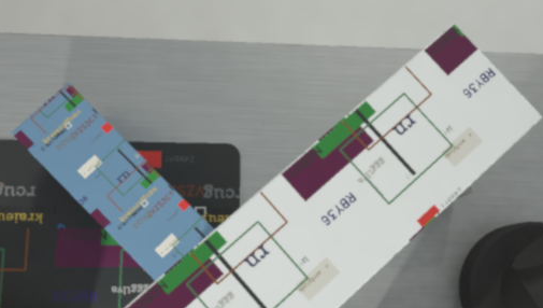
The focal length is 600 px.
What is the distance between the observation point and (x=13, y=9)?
4.709 feet

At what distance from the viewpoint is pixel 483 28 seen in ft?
4.870

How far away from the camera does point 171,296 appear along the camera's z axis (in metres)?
0.233

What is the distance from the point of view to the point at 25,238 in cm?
54.5

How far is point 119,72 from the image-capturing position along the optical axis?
1.916 feet

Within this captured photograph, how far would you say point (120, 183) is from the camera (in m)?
0.463

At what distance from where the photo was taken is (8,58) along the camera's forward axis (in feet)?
1.908

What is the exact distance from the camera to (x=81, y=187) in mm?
461

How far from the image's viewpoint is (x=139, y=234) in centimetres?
45.6
